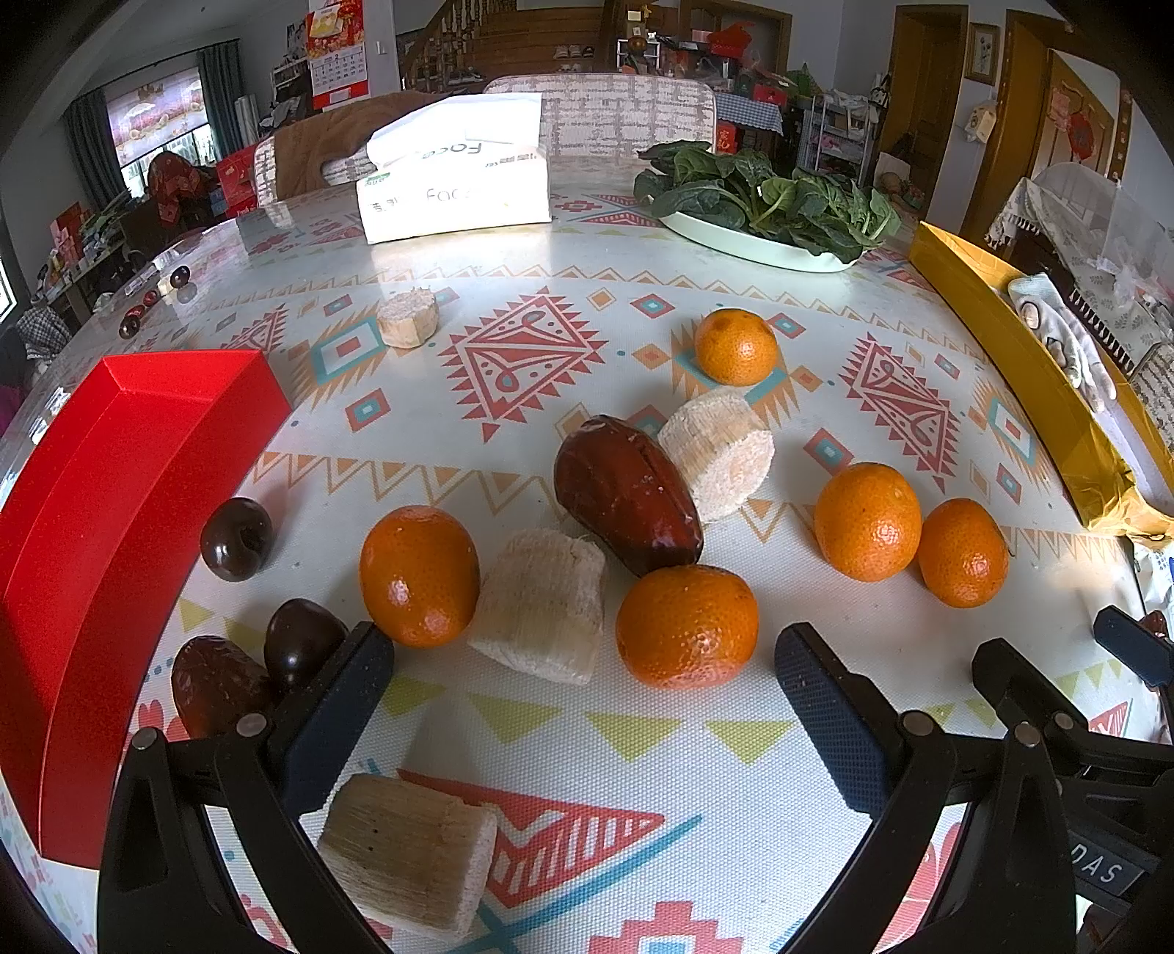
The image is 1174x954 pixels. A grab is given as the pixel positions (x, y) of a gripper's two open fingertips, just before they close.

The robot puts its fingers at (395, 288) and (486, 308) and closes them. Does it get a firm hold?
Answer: No

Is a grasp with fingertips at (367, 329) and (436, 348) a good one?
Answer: Yes

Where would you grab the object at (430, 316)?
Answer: [[361, 345], [462, 312]]

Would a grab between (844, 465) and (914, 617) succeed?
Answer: Yes

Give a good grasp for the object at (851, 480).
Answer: [[790, 480], [914, 605]]

